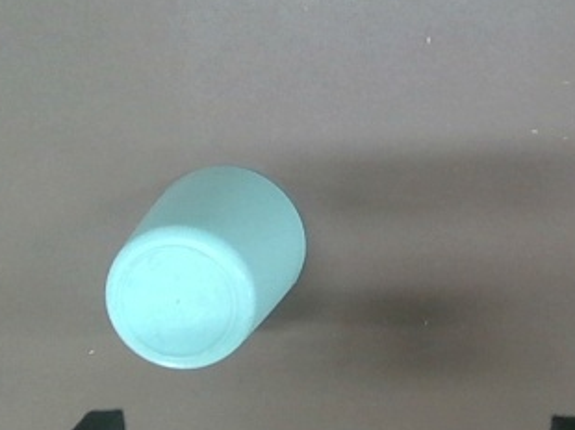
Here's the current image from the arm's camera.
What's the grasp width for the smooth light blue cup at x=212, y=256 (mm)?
Roughly 61 millimetres

